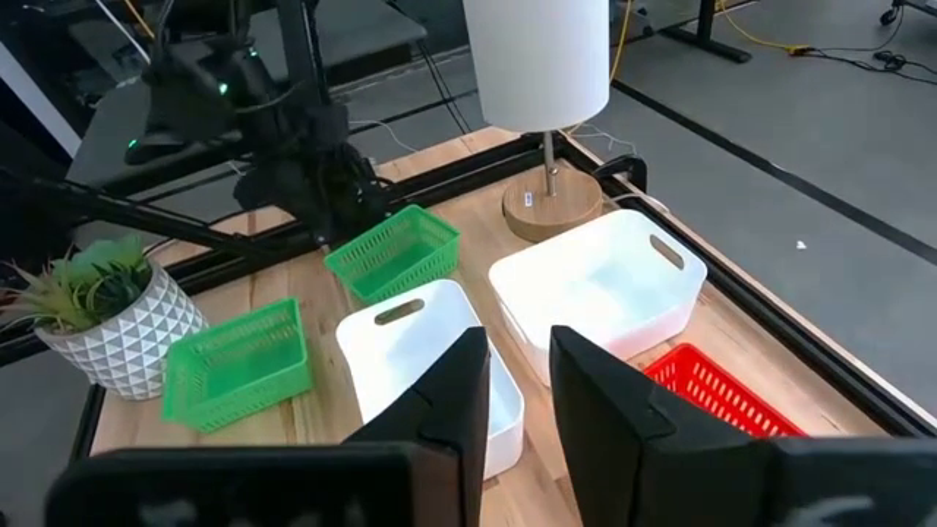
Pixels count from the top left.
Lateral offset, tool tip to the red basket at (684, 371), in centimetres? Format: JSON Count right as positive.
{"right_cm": 18.4}
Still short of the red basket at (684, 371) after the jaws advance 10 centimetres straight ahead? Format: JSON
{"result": true}
